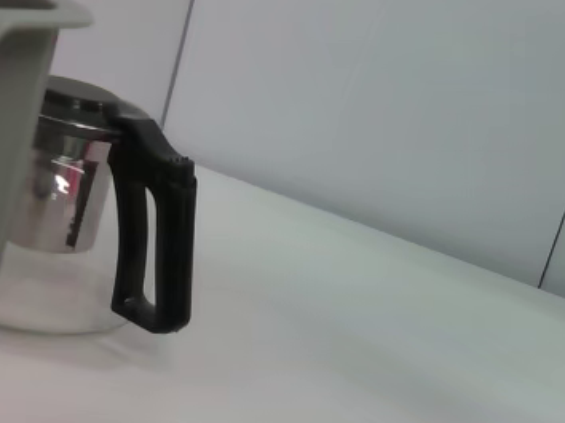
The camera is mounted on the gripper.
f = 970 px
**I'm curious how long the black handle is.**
10.7 centimeters

